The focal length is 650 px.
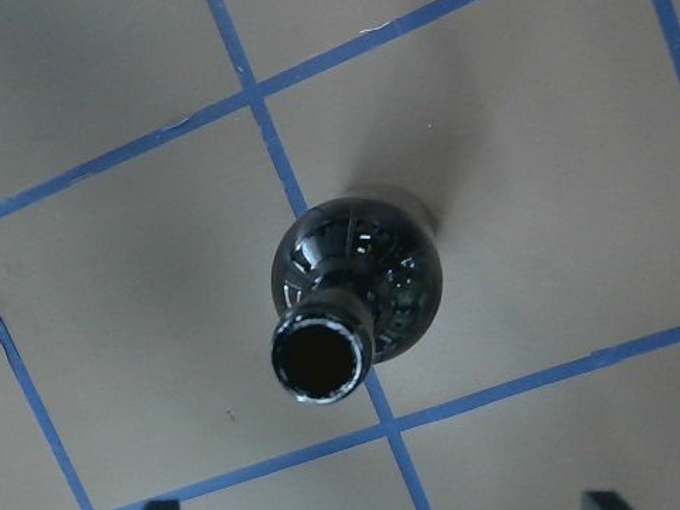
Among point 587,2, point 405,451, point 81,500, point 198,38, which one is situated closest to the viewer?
point 587,2

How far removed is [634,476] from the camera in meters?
0.422

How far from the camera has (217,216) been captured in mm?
432

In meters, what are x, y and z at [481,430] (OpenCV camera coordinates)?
(0.093, 0.116, 0.431)

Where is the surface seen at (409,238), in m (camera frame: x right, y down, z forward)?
(0.028, -0.007, 0.265)

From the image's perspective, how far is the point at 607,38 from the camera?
380mm

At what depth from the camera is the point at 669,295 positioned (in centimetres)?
40.0

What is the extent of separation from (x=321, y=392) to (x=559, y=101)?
0.917 ft

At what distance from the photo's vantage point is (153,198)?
0.437 metres

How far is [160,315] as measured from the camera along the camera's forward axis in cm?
45.0

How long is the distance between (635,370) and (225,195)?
0.284 metres

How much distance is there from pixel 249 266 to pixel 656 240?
0.255 metres

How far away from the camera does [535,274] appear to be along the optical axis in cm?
40.9

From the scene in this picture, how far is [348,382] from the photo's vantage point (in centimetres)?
18.1

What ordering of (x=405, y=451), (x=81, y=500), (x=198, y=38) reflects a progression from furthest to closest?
1. (x=81, y=500)
2. (x=405, y=451)
3. (x=198, y=38)

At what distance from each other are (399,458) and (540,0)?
302mm

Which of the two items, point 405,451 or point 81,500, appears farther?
point 81,500

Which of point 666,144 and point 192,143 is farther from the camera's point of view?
point 192,143

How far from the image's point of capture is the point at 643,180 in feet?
1.281

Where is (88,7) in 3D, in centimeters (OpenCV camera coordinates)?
(-16.2, -15.9, 42.1)

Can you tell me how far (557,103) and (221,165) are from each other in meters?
0.212

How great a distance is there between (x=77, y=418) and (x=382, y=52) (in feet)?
1.098

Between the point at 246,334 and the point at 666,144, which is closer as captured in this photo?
the point at 666,144
